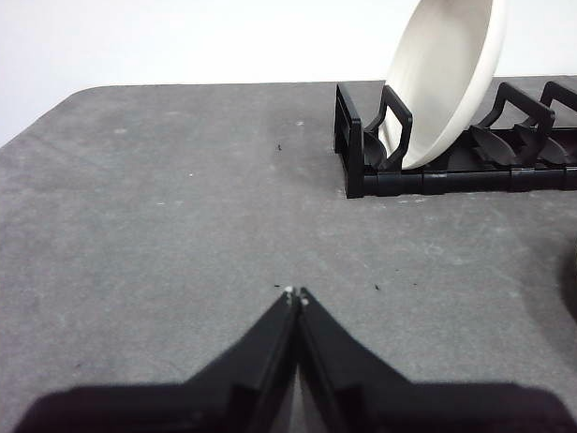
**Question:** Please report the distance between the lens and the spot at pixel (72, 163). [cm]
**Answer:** 48.8 centimetres

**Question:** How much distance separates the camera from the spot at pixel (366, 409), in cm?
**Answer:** 5.3 centimetres

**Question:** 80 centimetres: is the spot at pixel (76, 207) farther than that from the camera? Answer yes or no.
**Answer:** no

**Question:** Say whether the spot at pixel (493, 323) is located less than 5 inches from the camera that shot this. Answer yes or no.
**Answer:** no

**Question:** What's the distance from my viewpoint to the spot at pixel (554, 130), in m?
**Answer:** 0.495 metres

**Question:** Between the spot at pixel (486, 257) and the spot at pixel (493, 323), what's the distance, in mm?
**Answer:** 70 millimetres

